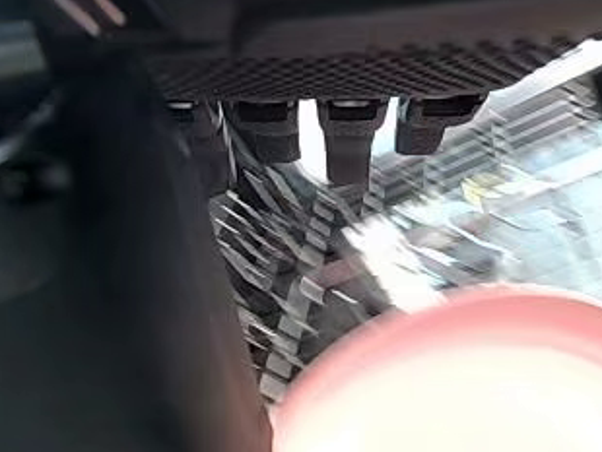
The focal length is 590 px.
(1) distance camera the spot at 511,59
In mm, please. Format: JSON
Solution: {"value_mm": 67}
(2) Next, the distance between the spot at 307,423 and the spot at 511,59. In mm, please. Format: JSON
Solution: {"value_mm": 242}
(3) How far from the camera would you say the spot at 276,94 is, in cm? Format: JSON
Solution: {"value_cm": 8.1}
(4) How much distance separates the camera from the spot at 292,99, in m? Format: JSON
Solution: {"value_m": 0.085}
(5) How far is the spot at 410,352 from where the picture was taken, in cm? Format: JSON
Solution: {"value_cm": 27.4}
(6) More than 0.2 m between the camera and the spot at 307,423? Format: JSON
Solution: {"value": true}
